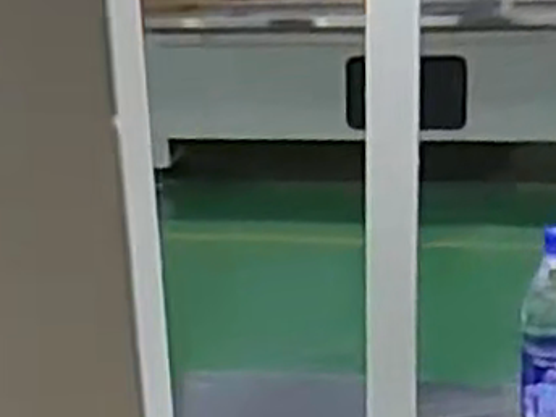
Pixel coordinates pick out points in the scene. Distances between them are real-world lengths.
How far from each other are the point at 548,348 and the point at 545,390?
37mm

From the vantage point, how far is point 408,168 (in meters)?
0.92

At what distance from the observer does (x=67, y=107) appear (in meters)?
0.24

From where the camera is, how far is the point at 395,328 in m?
0.95

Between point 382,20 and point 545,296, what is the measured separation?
25.3 cm

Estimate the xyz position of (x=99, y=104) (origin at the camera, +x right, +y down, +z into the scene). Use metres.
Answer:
(-0.036, -0.021, 0.235)

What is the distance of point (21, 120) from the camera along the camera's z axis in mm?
242

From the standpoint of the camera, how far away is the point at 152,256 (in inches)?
10.26

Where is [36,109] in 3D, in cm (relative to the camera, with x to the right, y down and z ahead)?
(-5.0, -2.0, 24.0)

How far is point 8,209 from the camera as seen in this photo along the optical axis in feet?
0.82

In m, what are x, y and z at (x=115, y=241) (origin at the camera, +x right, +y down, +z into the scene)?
(-0.034, 0.007, 0.243)

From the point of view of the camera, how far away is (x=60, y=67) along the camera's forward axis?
0.23 meters

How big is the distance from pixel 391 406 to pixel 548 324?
16.1cm

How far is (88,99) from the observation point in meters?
0.24

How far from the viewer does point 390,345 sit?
956mm

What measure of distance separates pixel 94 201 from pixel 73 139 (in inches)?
0.53

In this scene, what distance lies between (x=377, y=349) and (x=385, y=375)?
0.081ft
